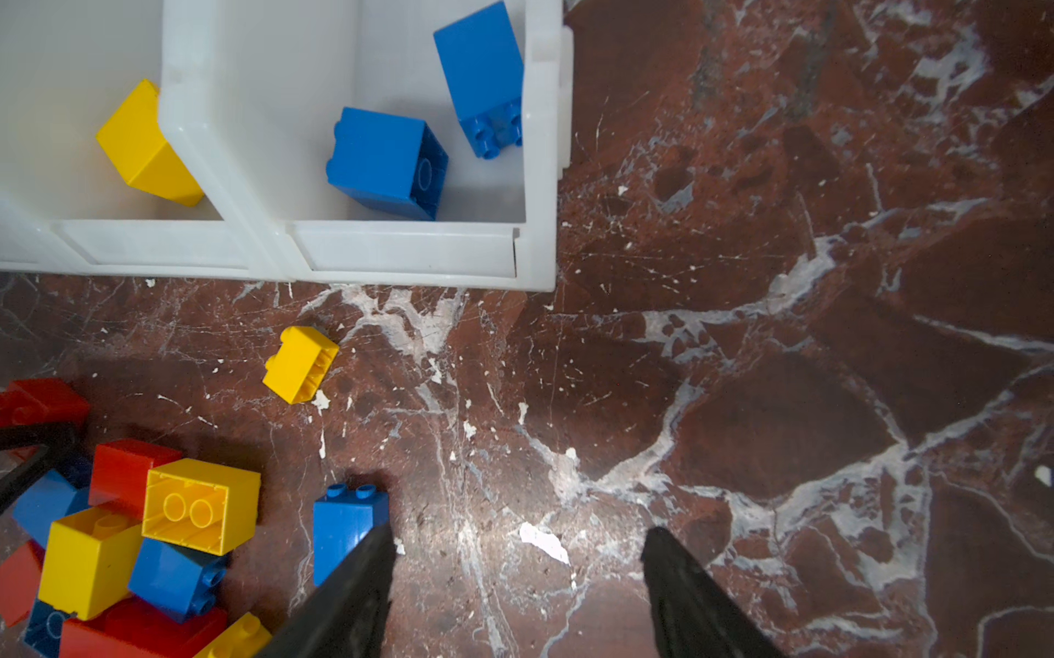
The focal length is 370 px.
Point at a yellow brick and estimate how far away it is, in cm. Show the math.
Location: (199, 512)
Opposite edges: (146, 495), (256, 517)
Size in the image = √((256 − 146)² + (517 − 495)²) = 112 px
Real size ≈ 5.5 cm
Depth = focal length × real size ÷ size in the image = 370 × 5.5 ÷ 112 = 18.2 cm
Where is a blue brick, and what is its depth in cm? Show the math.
Location: (177, 574)
Opposite edges: (166, 614), (186, 547)
Size in the image = √((186 − 166)² + (614 − 547)²) = 70 px
Real size ≈ 3.5 cm
Depth = focal length × real size ÷ size in the image = 370 × 3.5 ÷ 70 = 18.5 cm
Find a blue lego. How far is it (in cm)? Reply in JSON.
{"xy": [386, 168], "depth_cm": 15.6}
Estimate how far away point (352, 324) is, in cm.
19.7
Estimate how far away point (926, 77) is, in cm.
15.6
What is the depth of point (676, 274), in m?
0.171
